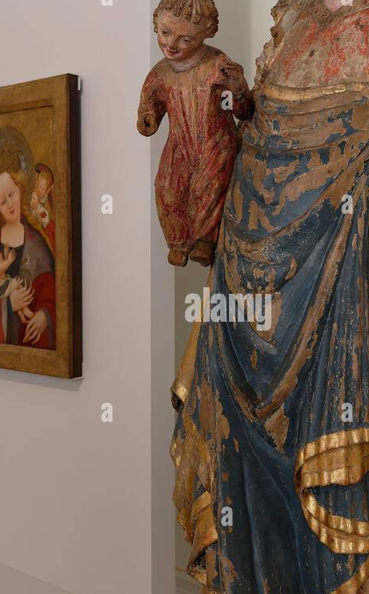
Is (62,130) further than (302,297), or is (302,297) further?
(62,130)

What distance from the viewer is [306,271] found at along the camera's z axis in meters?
1.83

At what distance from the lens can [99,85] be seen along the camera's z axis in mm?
3074

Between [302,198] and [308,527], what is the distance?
683 millimetres

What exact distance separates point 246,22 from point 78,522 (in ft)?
6.10

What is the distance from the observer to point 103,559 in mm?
3147

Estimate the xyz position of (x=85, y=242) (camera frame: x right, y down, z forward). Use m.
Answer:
(-0.34, -0.19, 3.18)

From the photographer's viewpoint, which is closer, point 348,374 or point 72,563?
point 348,374

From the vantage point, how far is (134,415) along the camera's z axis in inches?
118

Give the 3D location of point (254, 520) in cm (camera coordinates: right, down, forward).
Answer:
(15, 48, 191)

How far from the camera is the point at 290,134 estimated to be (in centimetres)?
185

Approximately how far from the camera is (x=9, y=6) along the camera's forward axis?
3.45 meters

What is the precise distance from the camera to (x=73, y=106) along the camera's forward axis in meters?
3.13

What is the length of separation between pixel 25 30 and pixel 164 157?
61.9 inches

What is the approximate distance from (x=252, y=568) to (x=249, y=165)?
0.86 m

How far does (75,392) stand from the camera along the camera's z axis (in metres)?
3.23

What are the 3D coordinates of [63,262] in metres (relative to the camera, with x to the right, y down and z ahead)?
(-0.42, -0.12, 3.19)

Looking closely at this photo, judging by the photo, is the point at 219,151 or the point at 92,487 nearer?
the point at 219,151

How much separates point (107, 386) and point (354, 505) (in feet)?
4.68

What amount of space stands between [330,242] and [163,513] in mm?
1489

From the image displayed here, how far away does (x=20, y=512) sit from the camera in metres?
3.52
